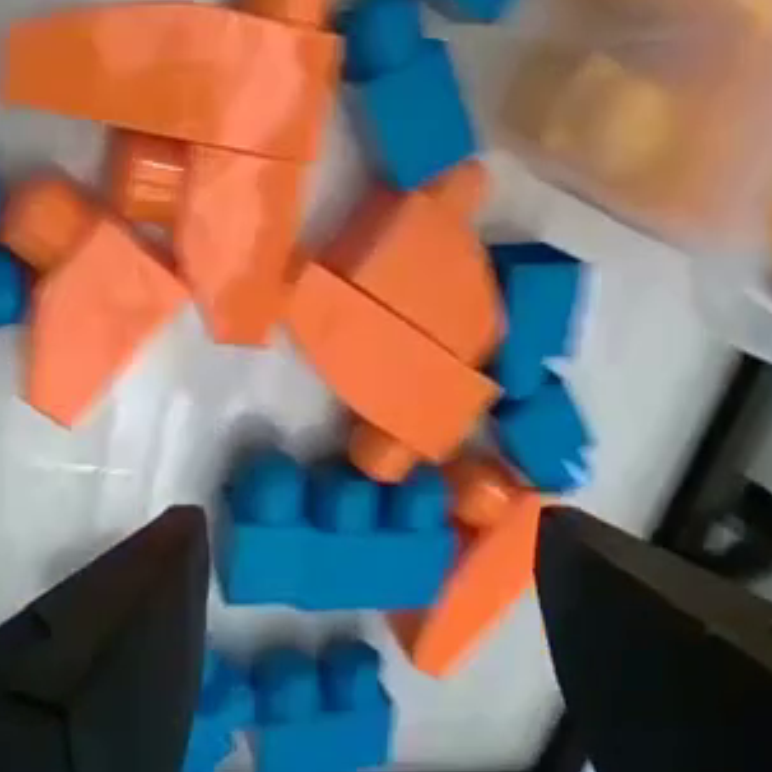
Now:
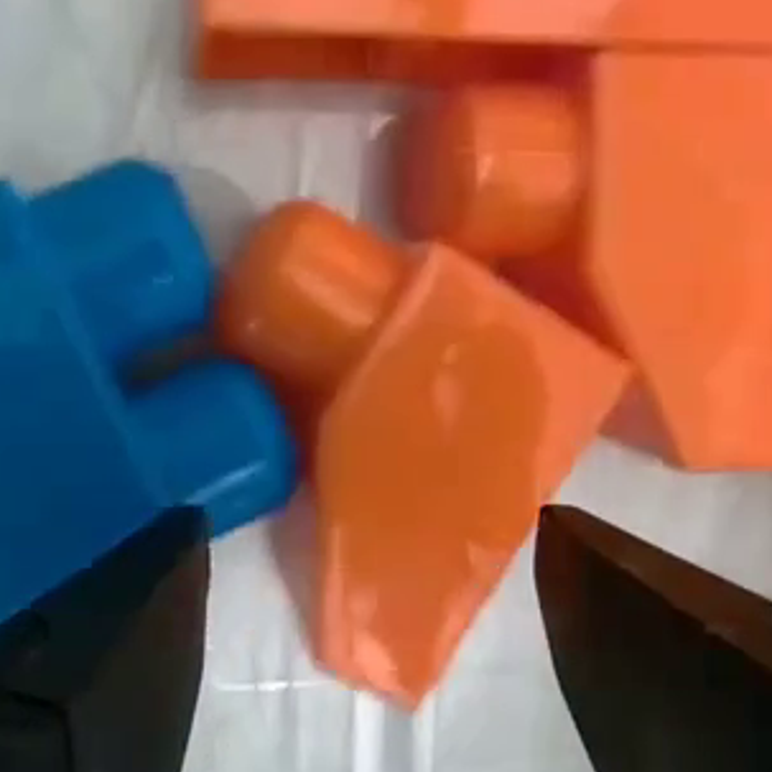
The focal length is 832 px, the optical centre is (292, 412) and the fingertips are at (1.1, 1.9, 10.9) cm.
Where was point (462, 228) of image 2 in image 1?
[123, 209]
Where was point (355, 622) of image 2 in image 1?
[41, 383]
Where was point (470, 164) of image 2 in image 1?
[129, 179]
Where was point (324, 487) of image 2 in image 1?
[37, 319]
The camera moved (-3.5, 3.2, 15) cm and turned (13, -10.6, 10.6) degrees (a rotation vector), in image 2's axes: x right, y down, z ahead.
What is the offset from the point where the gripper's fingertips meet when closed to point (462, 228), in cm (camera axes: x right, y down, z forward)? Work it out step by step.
In image 1: (123, 209)
Lens distortion: small
Corrected for the turn = (123, 209) rotated by (-13, 10.6, -10.6) degrees = (266, 422)
Shift in x = 266 - 462 = -196 px
Pixels from centre = 266 - 292 = -26 px
Depth = (focal length · move right - pixels from centre · move ahead) / shift = (832 · (-3.5) - (-26) · 15) / (-196) = (-2912 - (-390)) / (-196) = -2522 / (-196) = 12.9 cm
Right of the camera = (x - centre x) · depth / focal length = (462 - 292) · 12.9 / 832 = 2.6 cm
Down from the camera = (y - centre y) · depth / focal length = (228 - 412) · 12.9 / 832 = -2.9 cm
Offset = (right, down, depth) - fingertips = (2.6, -2.9, 12.9) - (1.1, 1.9, 10.9) = (1.5, -4.8, 2.0) cm
Between the fingers? no
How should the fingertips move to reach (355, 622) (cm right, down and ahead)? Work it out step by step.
In image 1: (41, 383)
Lens distortion: small
Corrected for the turn = (41, 383) rotated by (-13, 10.6, -10.6) degrees = (214, 603)
Shift in x = 214 - 355 = -141 px
Pixels from centre = 214 - 292 = -78 px
Depth = (focal length · move right - pixels from centre · move ahead) / shift = (832 · (-3.5) - (-78) · 15) / (-141) = (-2912 - (-1170)) / (-141) = -1742 / (-141) = 12.4 cm
Right of the camera = (x - centre x) · depth / focal length = (355 - 292) · 12.4 / 832 = 0.9 cm
Down from the camera = (y - centre y) · depth / focal length = (622 - 412) · 12.4 / 832 = 3.1 cm
Offset = (right, down, depth) - fingertips = (0.9, 3.1, 12.4) - (1.1, 1.9, 10.9) = (-0.2, 1.2, 1.5) cm
Between the fingers? maybe
